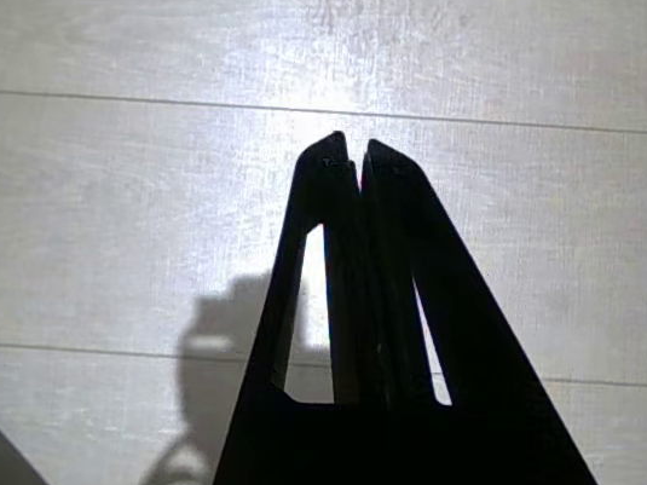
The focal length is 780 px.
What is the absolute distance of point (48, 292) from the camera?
59.0 cm

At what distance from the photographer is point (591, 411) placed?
604mm

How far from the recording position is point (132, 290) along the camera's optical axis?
0.59 meters

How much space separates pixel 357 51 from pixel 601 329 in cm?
28.7

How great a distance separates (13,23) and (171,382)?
1.018ft

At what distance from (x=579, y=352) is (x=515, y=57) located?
0.773 ft

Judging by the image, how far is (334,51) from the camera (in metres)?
0.61

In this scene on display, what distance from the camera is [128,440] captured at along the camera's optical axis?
58.7 centimetres

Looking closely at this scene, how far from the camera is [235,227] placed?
1.968ft

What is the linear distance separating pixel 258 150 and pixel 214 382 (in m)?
0.18

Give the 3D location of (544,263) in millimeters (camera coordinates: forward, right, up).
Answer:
(609, 168, -15)

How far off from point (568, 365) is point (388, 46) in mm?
284

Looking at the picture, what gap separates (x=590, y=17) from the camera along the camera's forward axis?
62.3 cm

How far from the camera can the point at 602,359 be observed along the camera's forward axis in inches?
23.89

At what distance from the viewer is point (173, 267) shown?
1.954 feet

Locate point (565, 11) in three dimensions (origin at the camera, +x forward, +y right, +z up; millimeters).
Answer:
(622, 193, 187)

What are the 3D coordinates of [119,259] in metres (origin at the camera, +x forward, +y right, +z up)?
(0.594, -0.160, -0.012)

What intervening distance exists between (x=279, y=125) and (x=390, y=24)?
4.75 inches
